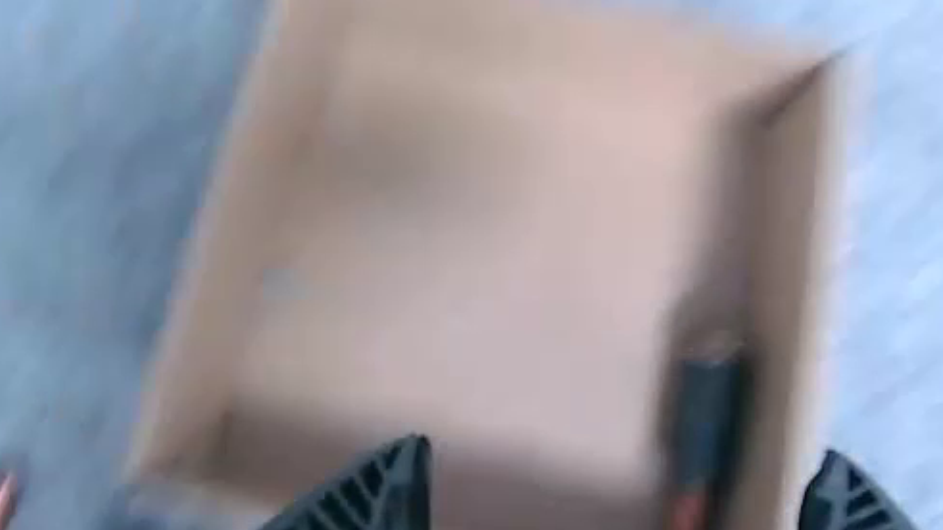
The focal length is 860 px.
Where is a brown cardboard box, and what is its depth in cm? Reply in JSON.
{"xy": [488, 185], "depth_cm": 26.0}
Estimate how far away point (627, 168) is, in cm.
26.3
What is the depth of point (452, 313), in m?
0.251
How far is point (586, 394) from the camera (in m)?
0.248
